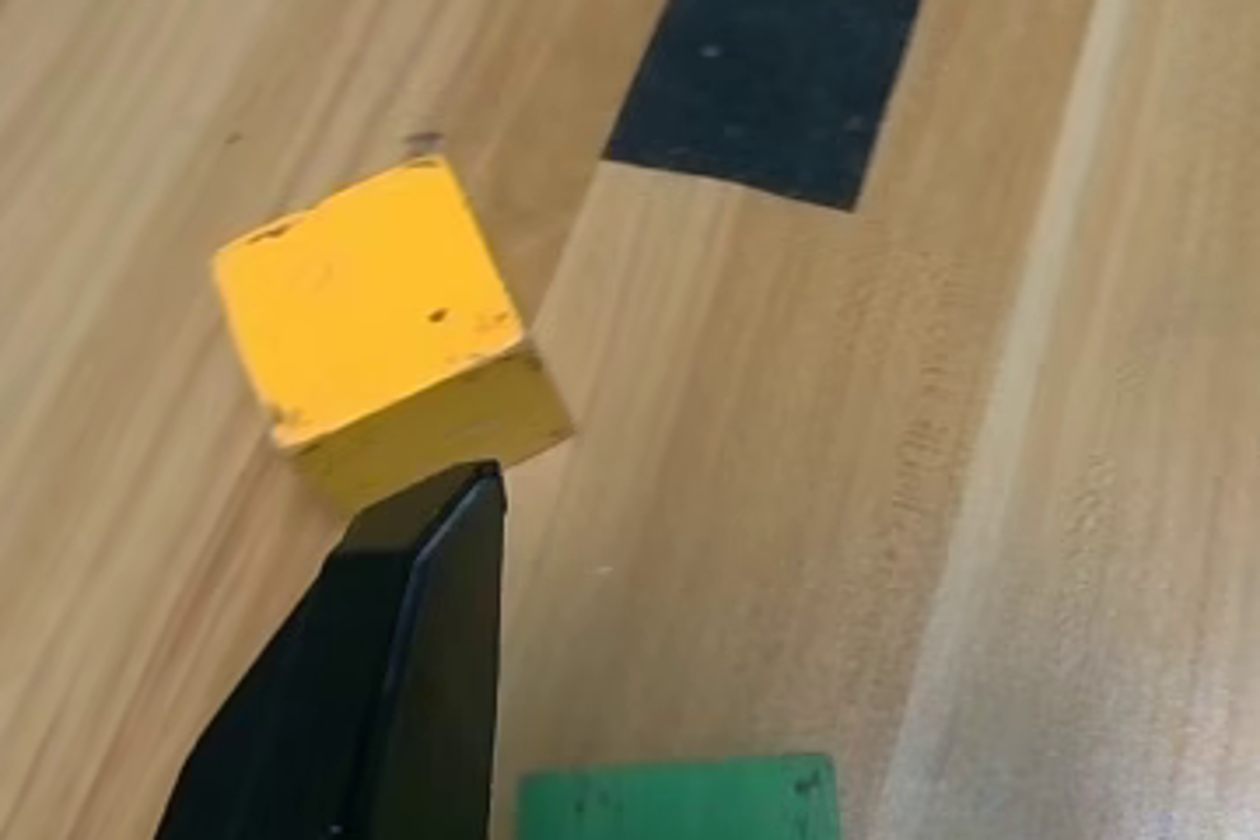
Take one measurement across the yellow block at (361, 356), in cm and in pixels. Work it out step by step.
Physical size ≈ 3.9 cm
Endpoints: (265, 402), (506, 290)
Size in the image = √((506 - 265)² + (402 - 290)²) = 266 px
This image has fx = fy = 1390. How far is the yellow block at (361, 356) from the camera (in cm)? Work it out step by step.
Depth = focal length × physical size / size in the image = 1390 × 3.9 / 266 = 20.4 cm
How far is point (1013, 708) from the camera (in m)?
0.211
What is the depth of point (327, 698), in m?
0.086
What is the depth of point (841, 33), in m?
0.265
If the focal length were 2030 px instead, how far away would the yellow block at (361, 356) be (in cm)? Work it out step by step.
Depth = focal length × physical size / size in the image = 2030 × 3.9 / 266 = 29.8 cm
